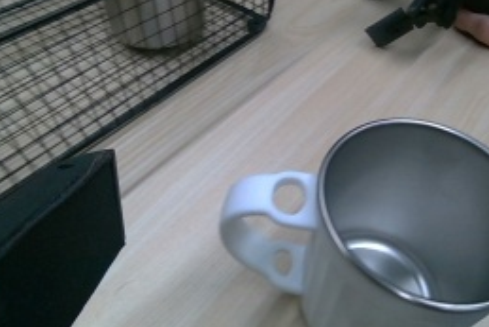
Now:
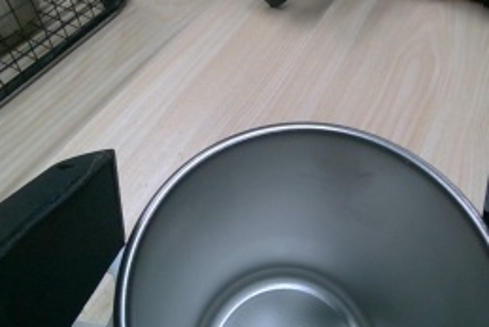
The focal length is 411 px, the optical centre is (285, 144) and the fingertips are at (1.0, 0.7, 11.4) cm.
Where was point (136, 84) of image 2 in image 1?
[270, 90]
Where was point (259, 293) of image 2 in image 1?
[354, 248]
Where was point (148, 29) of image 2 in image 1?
[280, 50]
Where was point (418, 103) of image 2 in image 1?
out of view
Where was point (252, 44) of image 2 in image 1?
[359, 73]
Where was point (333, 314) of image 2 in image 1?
[405, 270]
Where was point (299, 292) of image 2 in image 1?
[381, 251]
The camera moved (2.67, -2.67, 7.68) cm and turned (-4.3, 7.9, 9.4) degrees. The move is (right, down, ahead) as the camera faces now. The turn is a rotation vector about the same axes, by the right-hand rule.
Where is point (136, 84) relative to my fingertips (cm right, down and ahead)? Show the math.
In image 1: (270, 90)
Lens distortion: small
Corrected for the turn = (270, 90) rotated by (4.3, -7.9, -9.4) degrees = (201, 65)
Shift in x = 201 - 136 = 65 px
Pixels from centre = 201 - 285 = -84 px
Depth = (focal length × move right - pixels from centre × move ahead) / shift = (411 × 2.67 - (-84) × 7.68) / 65 = (1097.37 - (-645.12)) / 65 = 1742.49 / 65 = 26.8 cm
Right of the camera = (x - centre x) × depth / focal length = (136 - 285) × 26.8 / 411 = -9.7 cm
Down from the camera = (y - centre y) × depth / focal length = (84 - 144) × 26.8 / 411 = -3.9 cm
Offset = (right, down, depth) - fingertips = (-9.7, -3.9, 26.8) - (1.0, 0.7, 11.4) = (-10.7, -4.6, 15.4) cm
Would closing now pinch that exact spot? no
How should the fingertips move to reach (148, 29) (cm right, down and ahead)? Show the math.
In image 1: (280, 50)
Lens distortion: small
Corrected for the turn = (280, 50) rotated by (4.3, -7.9, -9.4) degrees = (204, 22)
Shift in x = 204 - 148 = 56 px
Pixels from centre = 204 - 285 = -81 px
Depth = (focal length × move right - pixels from centre × move ahead) / shift = (411 × 2.67 - (-81) × 7.68) / 56 = (1097.37 - (-622.08)) / 56 = 1719.45 / 56 = 30.7 cm
Right of the camera = (x - centre x) × depth / focal length = (148 - 285) × 30.7 / 411 = -10.2 cm
Down from the camera = (y - centre y) × depth / focal length = (29 - 144) × 30.7 / 411 = -8.6 cm
Offset = (right, down, depth) - fingertips = (-10.2, -8.6, 30.7) - (1.0, 0.7, 11.4) = (-11.2, -9.3, 19.3) cm
Would closing now pinch that exact spot? no
